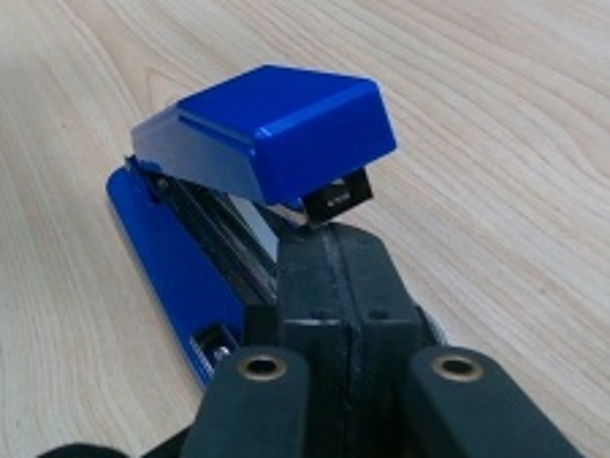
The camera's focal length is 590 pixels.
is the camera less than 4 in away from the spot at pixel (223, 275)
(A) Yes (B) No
(B) No
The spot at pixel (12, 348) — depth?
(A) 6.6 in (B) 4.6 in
(A) 6.6 in
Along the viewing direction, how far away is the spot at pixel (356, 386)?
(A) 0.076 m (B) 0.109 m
(A) 0.076 m
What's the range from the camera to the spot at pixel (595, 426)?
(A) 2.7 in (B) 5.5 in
(B) 5.5 in
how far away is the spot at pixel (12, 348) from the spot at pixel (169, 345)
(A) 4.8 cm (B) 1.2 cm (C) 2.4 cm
(A) 4.8 cm
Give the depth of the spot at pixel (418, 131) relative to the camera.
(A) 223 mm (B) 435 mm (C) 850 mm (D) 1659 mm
(A) 223 mm
